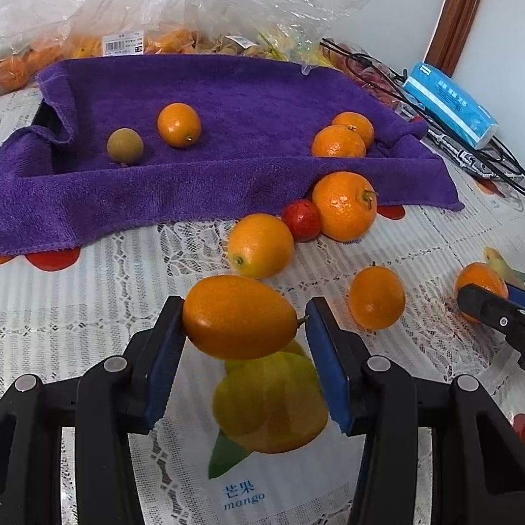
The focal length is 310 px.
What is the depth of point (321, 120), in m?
0.316
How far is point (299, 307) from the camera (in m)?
0.162
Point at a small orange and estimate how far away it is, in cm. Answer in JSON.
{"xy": [343, 196], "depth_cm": 17.9}
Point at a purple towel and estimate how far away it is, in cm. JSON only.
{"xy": [54, 191], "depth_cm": 13.7}
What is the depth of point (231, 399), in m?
0.121
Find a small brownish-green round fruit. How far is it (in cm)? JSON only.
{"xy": [125, 145], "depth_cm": 19.6}
